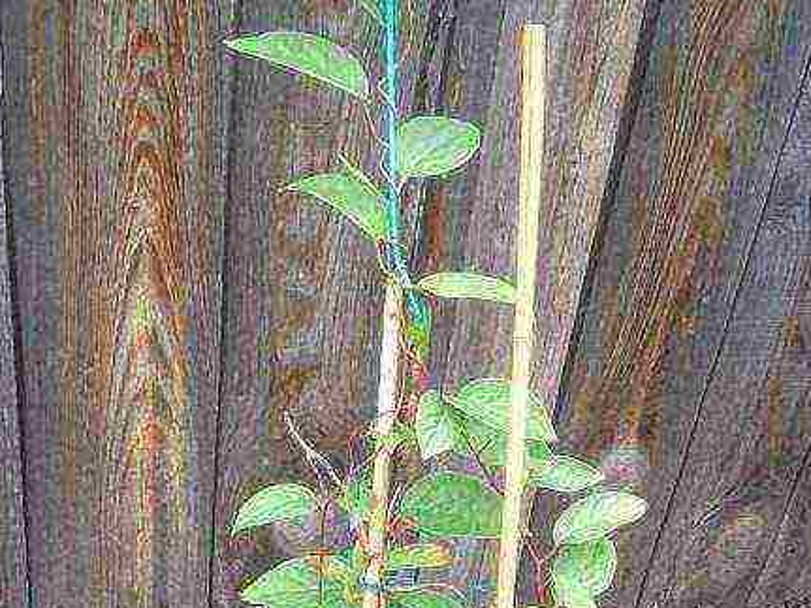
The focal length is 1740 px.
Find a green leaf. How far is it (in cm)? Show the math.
Pixel: (307, 59)
Endpoints: (226, 42), (365, 78)
Apparent size = √((365 - 226)² + (78 - 42)²) = 144 px
Physical size ≈ 9.3 cm
Depth = focal length · physical size / apparent size = 1740 · 9.3 / 144 = 112.4 cm
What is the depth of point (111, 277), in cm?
162.8
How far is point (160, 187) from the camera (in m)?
1.59
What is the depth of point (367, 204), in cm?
115.5
